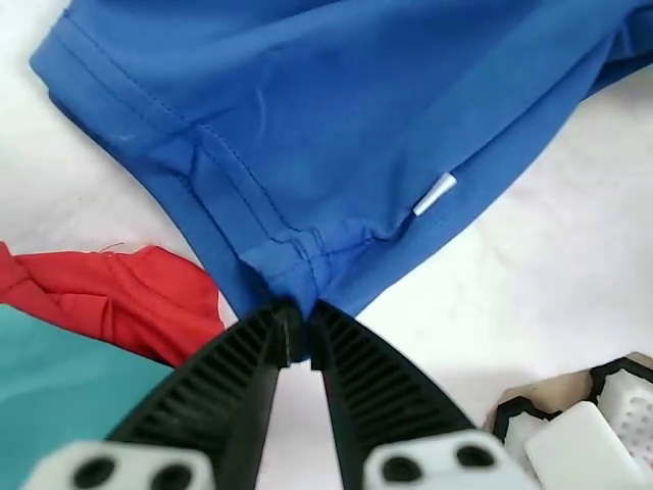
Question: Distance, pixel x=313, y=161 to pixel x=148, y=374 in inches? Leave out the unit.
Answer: 4.2

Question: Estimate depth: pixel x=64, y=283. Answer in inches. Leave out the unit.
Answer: 7.1

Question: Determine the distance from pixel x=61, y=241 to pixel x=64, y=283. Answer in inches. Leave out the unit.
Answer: 1.3

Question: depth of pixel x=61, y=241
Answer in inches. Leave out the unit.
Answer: 8.0

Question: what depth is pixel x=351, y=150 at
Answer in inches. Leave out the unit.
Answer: 7.3

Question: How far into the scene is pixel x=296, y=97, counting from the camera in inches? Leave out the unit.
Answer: 7.0

